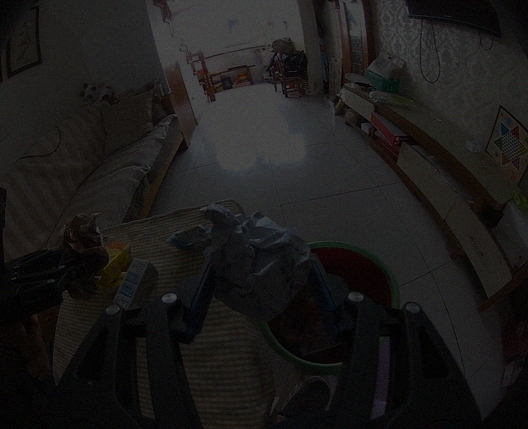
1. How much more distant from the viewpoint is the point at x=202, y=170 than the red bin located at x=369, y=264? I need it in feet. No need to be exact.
4ft more distance.
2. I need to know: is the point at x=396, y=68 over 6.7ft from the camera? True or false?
False.
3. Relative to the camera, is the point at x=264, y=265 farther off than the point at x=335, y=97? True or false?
False.
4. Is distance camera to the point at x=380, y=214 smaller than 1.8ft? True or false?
False.
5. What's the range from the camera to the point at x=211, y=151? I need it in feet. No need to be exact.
6ft.
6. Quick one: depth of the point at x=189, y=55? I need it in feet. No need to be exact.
Maybe 7ft.
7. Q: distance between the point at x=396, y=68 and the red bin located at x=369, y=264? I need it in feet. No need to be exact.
That's roughly 5ft.
